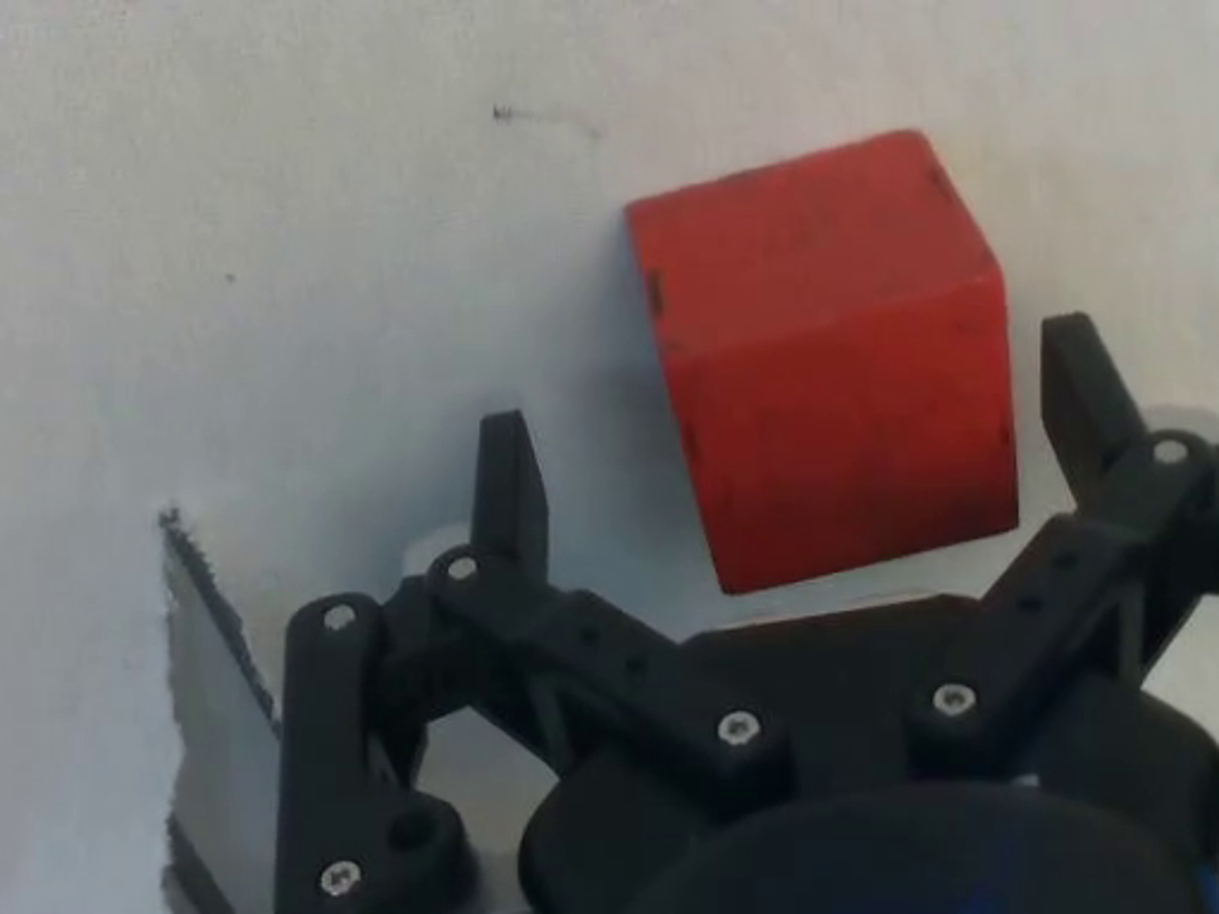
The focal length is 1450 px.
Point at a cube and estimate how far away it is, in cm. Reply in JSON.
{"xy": [831, 344], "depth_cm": 20.5}
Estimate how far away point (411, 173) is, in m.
0.236
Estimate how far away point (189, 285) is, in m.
0.246
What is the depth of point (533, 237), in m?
0.245
